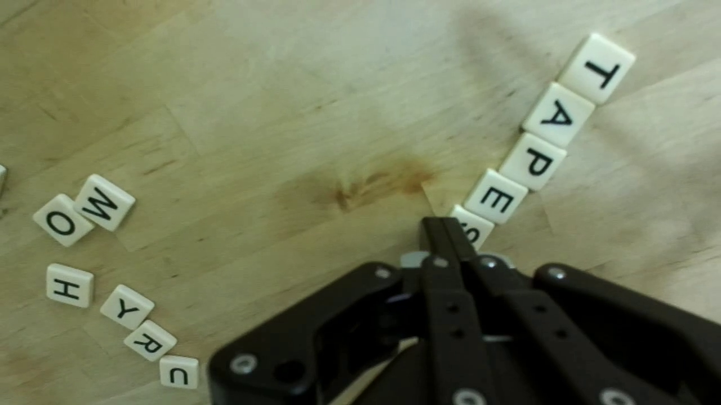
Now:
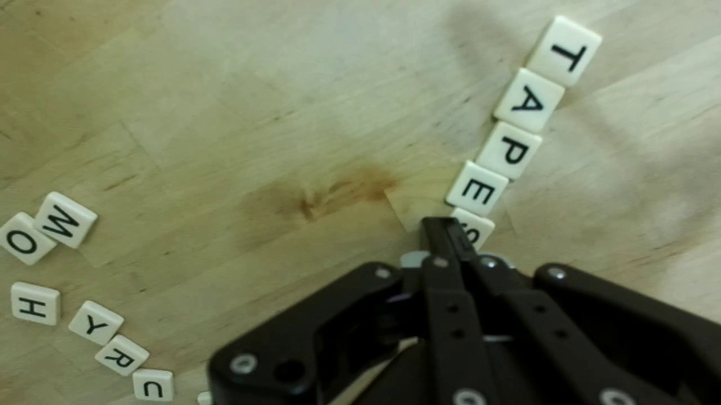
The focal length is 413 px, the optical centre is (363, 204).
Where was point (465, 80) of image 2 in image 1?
[510, 73]
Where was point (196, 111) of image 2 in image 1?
[240, 97]
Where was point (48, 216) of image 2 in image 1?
[88, 198]
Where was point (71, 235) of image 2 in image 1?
[109, 218]
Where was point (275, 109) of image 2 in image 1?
[318, 97]
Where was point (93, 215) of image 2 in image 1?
[132, 198]
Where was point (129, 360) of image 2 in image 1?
[157, 345]
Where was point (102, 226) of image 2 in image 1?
[140, 210]
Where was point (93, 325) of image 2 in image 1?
[125, 309]
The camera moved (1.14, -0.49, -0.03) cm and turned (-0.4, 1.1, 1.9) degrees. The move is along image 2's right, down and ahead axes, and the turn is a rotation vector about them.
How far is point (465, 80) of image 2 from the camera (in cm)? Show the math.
Match in image 1: (510, 73)
Lens distortion: small
Corrected for the turn = (510, 73) rotated by (0.4, -1.1, -1.9) degrees = (497, 66)
Shift in x = 497 - 465 = 32 px
Pixels from centre = 497 - 363 = 134 px
Depth = (focal length × move right - pixels from centre × move ahead) / shift = (413 × 1.14 - 134 × (-0.03)) / 32 = (470.82 - (-4.02)) / 32 = 474.84 / 32 = 14.8 cm
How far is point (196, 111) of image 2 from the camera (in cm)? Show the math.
Match in image 1: (240, 97)
Lens distortion: small
Corrected for the turn = (240, 97) rotated by (0.4, -1.1, -1.9) degrees = (228, 98)
Shift in x = 228 - 196 = 32 px
Pixels from centre = 228 - 363 = -135 px
Depth = (focal length × move right - pixels from centre × move ahead) / shift = (413 × 1.14 - (-135) × (-0.03)) / 32 = (470.82 - 4.05) / 32 = 466.77 / 32 = 14.6 cm
